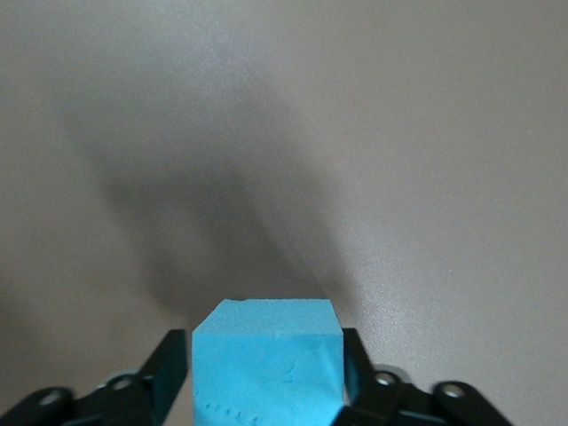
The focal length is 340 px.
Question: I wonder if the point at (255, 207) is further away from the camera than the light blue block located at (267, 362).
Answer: Yes

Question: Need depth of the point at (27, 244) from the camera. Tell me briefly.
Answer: Close to 0.188 meters.

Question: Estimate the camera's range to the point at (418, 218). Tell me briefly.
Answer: Its depth is about 0.186 meters.

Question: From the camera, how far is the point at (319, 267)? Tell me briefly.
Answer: Maybe 0.186 meters.

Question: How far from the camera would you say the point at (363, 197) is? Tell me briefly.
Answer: 0.186 meters or so.

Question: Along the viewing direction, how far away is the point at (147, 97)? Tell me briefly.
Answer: It's roughly 0.190 meters from the lens.

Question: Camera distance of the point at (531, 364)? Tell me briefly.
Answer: It's 0.182 meters away.

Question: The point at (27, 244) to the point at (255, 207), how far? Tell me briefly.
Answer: 0.128 meters

